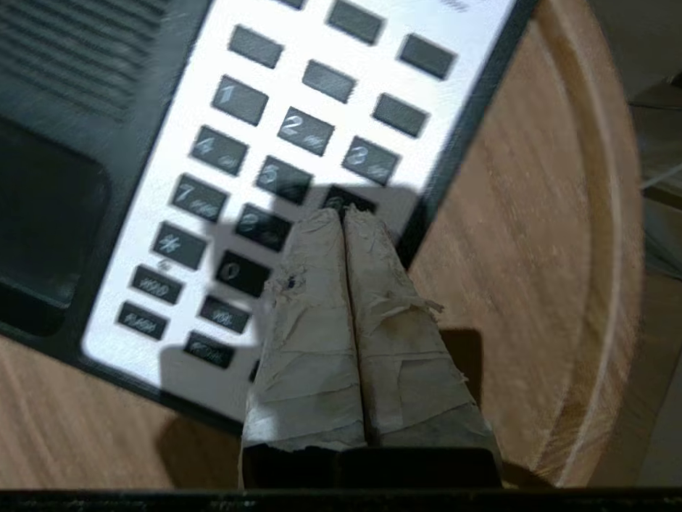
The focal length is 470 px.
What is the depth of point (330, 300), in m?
0.09
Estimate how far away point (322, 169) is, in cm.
13.4
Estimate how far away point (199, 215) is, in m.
0.14
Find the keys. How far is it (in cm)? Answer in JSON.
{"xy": [269, 175], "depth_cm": 13.4}
